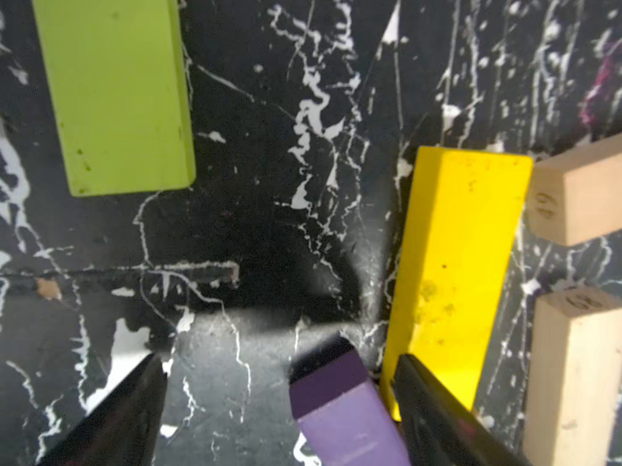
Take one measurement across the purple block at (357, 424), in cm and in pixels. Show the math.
Physical size ~ 2.8 cm
Edge pixels: (312, 448), (386, 410)
Size in the image = sqrt((386 - 312)**2 + (448 - 410)**2) = 83 px
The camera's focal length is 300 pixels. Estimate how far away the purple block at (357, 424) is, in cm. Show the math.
Depth = focal length * physical size / size in the image = 300 * 2.8 / 83 = 10.1 cm
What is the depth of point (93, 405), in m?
0.108
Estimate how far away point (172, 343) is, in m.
0.105
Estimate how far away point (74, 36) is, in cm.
6.9
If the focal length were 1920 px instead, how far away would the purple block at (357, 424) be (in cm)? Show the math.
Depth = focal length * physical size / size in the image = 1920 * 2.8 / 83 = 64.8 cm
